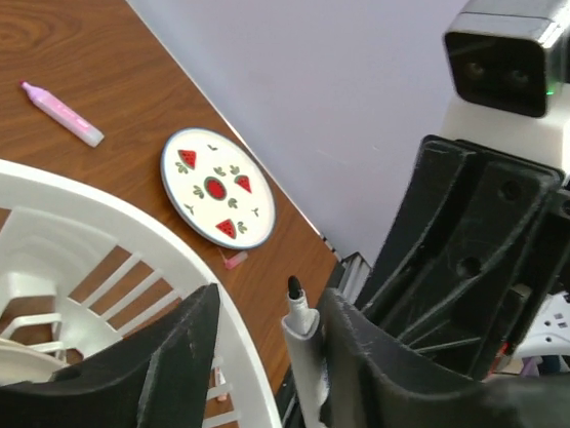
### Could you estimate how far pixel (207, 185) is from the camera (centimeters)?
59.9 cm

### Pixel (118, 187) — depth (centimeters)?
49.4 cm

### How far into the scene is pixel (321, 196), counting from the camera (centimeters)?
79.9 cm

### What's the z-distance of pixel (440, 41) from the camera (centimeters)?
60.0 cm

